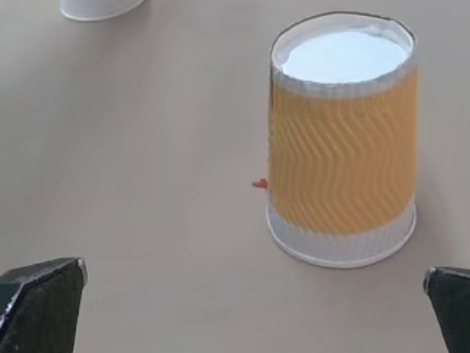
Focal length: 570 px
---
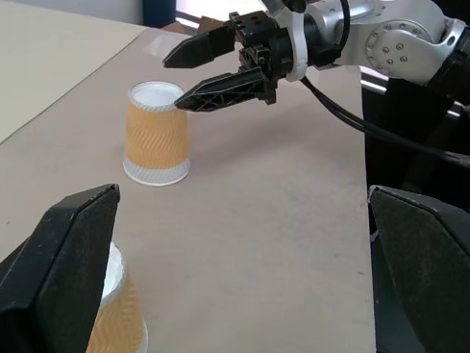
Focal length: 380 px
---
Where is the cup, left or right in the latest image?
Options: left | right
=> left
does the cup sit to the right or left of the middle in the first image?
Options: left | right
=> right
